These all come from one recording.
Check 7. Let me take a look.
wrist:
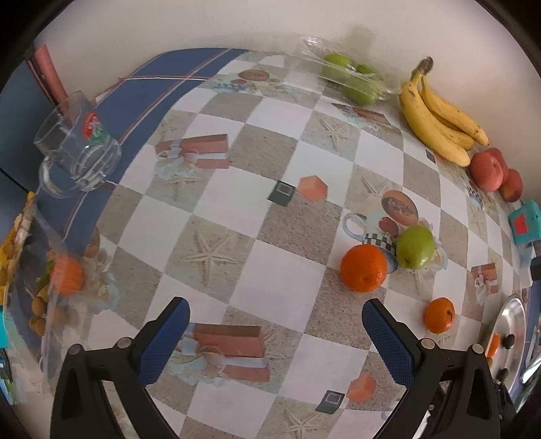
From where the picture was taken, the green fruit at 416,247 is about 15.5 cm away.
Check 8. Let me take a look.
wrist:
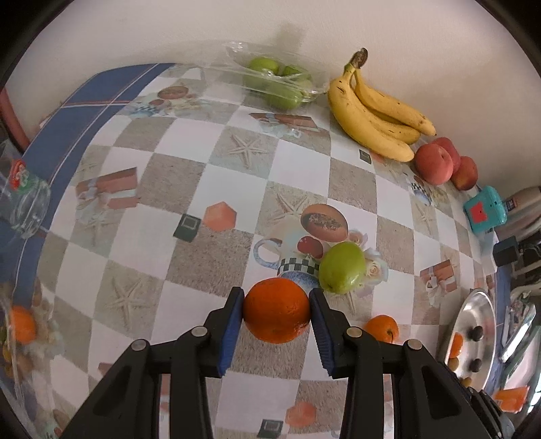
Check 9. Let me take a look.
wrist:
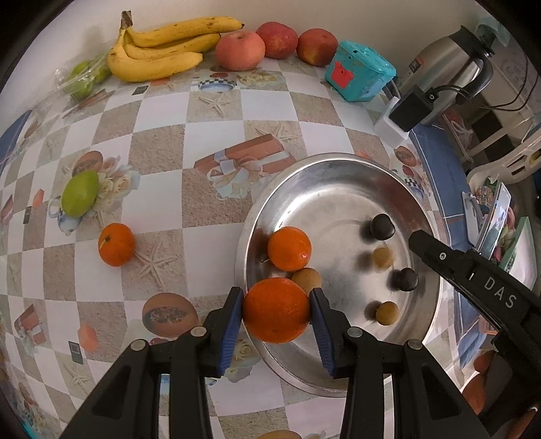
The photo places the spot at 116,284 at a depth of 15.0 cm.
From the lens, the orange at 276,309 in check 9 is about 9.9 cm away.
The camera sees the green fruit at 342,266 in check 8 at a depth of 16.1 cm.
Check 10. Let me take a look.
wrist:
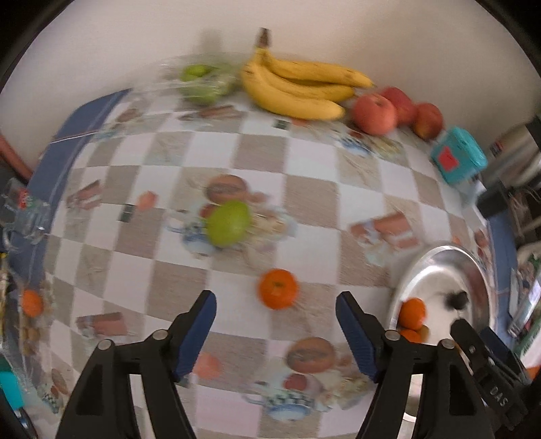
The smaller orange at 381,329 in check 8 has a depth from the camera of 15.7 cm.
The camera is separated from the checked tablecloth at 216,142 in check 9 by 19.9 cm.
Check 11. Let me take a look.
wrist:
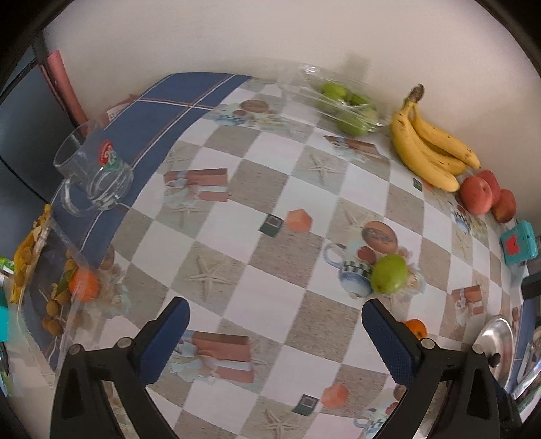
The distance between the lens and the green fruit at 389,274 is 18.6 cm.
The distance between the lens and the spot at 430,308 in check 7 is 15.7 cm.
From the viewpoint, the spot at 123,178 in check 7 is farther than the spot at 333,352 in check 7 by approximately 3.9 cm.
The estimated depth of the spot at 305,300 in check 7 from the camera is 16.9 cm.
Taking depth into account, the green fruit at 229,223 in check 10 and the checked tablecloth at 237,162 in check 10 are 9.9 cm apart.
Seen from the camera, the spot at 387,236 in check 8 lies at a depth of 22.1 cm.
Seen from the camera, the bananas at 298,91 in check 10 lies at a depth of 26.6 cm.
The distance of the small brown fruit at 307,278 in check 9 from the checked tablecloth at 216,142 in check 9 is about 16.4 cm.
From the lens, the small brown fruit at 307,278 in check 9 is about 16.6 cm away.
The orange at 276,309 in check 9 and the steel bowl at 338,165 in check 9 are 15.4 cm apart.
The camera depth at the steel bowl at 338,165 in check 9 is 19.1 cm.
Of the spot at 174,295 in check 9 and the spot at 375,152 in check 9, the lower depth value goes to the spot at 174,295 in check 9.
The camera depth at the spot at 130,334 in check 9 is 14.2 cm.
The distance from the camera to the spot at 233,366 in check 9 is 15.7 cm.
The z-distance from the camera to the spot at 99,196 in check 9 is 16.1 cm.
